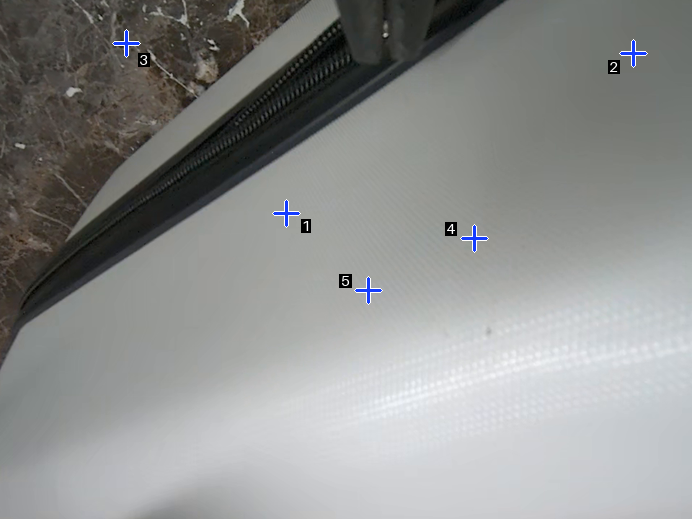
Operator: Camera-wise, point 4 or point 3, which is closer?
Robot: Point 4.
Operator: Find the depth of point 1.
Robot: ~11.8 centimetres.
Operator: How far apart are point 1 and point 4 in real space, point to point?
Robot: ~5.2 centimetres.
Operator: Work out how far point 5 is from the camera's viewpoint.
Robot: ~9.0 centimetres.
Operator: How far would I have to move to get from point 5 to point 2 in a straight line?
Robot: ~5.6 centimetres.
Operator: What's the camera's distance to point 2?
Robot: ~7.4 centimetres.
